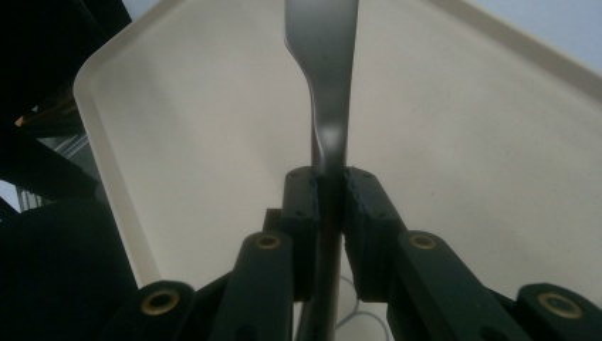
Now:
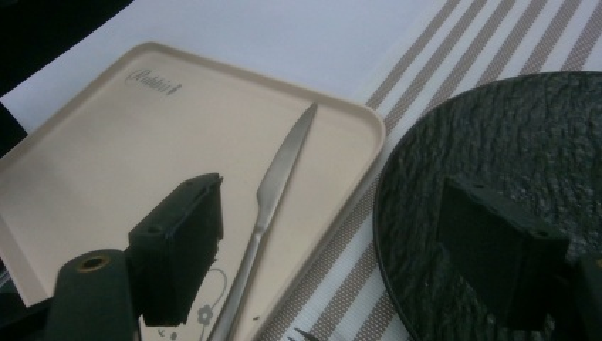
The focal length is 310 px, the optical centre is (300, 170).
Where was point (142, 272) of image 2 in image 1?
on the gripper
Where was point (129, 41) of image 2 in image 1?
out of view
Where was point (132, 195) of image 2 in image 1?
[256, 151]
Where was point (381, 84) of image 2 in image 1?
out of view
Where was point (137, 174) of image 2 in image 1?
[263, 120]
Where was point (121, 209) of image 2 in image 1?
[240, 166]
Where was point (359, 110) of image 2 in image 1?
out of view
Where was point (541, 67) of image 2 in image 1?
out of view
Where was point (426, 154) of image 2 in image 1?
out of view
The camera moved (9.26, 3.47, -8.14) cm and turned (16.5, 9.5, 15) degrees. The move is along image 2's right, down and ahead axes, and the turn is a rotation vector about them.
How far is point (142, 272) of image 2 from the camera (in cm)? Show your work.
In image 1: it moves with the camera, so can't triangulate
Depth ≈ 6.6 cm
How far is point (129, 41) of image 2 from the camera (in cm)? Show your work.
In image 1: out of view, so can't triangulate
Depth ≈ 44.7 cm
